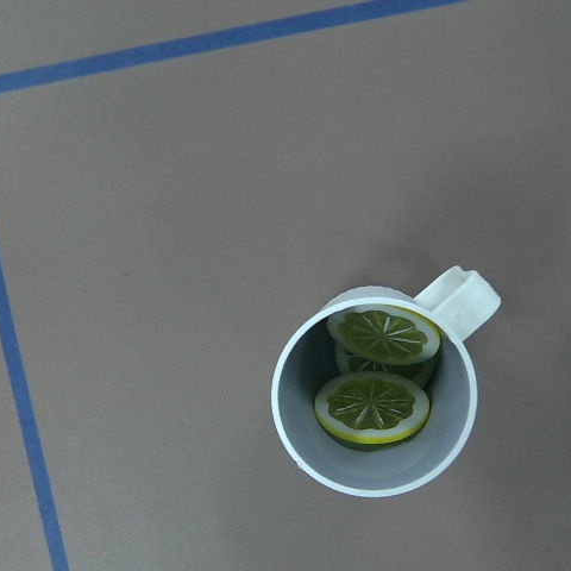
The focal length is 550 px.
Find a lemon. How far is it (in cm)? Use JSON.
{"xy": [386, 333], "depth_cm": 27.9}
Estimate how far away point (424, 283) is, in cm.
31.3
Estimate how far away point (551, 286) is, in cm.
31.1
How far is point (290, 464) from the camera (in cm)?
32.5
